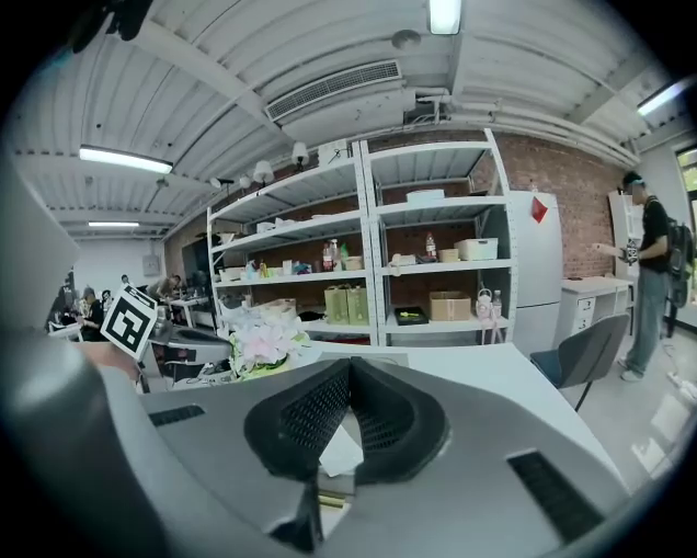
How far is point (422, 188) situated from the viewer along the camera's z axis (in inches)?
58.35

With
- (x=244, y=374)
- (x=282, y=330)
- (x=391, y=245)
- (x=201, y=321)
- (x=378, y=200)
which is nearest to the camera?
(x=244, y=374)

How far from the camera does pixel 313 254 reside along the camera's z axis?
195.4cm

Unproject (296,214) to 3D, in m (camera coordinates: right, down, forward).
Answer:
(-0.657, -0.816, 1.969)

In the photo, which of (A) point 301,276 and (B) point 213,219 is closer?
(A) point 301,276

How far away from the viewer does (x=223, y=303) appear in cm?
158.9

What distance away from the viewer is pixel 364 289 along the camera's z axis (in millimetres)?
1203

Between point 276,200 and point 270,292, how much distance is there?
4.162ft

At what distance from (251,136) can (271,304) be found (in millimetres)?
2147

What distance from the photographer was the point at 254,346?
287 millimetres

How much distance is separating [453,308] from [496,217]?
782 millimetres

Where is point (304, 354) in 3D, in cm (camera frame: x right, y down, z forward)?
(-15.4, 26.3, 54.0)

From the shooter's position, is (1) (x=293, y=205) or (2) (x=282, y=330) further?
(1) (x=293, y=205)

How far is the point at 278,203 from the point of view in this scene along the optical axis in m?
1.701

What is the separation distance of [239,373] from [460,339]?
1.885 metres

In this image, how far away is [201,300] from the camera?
7.674 ft

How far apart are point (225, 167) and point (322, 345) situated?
3.120 m

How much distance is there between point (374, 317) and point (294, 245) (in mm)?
1409

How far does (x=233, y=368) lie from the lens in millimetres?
280

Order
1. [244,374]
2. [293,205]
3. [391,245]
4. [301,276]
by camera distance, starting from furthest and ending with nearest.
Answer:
[293,205] → [391,245] → [301,276] → [244,374]

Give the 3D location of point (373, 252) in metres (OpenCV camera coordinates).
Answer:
(0.168, -0.179, 1.113)

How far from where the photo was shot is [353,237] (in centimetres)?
176.9

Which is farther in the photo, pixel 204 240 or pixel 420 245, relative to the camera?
pixel 204 240
